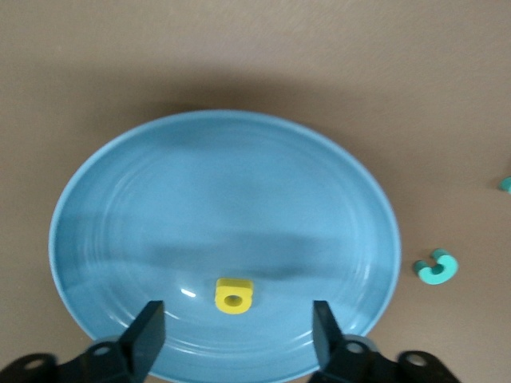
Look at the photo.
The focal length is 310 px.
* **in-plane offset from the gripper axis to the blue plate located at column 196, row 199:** 2.5 centimeters to the left; 5.8 centimeters up
